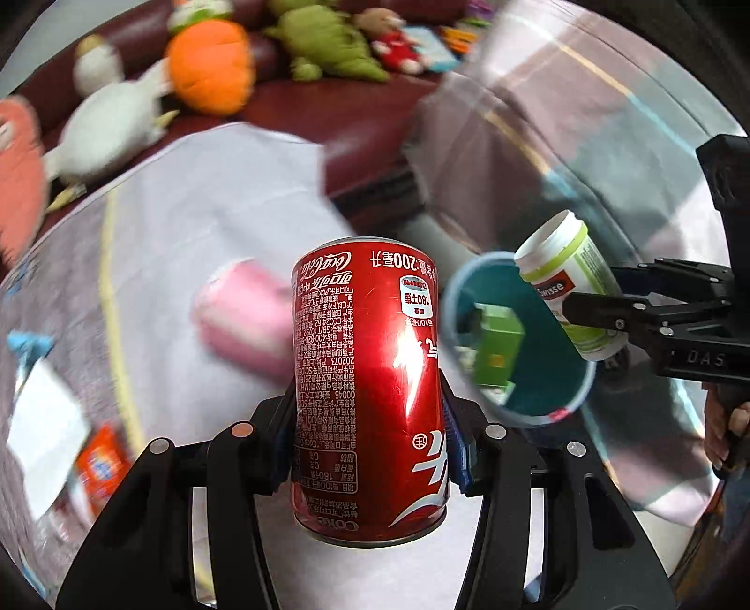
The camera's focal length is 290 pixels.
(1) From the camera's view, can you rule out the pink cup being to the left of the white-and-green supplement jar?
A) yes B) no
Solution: B)
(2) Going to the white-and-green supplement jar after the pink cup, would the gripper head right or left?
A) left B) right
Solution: B)
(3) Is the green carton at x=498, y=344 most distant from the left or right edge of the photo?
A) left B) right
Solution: A)
